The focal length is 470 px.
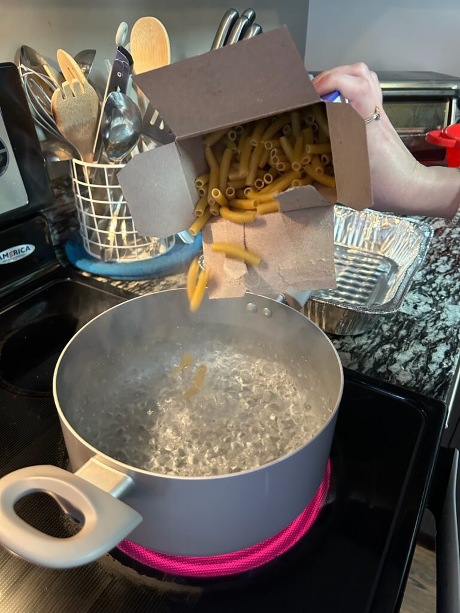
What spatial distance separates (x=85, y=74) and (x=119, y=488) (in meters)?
0.65

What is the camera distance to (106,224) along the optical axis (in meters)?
0.71

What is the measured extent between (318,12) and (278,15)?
175 mm

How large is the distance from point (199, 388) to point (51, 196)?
13.3 inches

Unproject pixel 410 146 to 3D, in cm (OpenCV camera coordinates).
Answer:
(38, -34, 100)

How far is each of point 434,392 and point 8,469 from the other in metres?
0.43

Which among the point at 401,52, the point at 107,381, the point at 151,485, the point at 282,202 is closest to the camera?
the point at 151,485

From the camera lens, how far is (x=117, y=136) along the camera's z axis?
2.02ft

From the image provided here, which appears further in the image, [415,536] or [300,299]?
[300,299]

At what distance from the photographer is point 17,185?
23.1 inches

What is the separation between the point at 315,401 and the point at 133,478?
244 millimetres

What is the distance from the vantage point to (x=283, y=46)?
297mm

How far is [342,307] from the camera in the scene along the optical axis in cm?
54

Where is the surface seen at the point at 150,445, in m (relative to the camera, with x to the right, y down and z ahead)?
(-0.08, 0.13, 0.45)

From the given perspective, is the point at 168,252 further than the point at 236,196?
Yes

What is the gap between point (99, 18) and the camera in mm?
751

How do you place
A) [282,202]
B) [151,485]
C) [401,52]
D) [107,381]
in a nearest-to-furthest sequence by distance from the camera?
[151,485]
[282,202]
[107,381]
[401,52]

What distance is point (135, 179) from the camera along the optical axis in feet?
1.20

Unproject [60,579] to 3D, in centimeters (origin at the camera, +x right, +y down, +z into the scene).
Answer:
(-13, 20, 35)

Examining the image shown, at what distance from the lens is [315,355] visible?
0.46 m

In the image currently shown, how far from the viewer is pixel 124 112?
594 millimetres

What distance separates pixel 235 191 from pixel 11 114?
0.33 meters
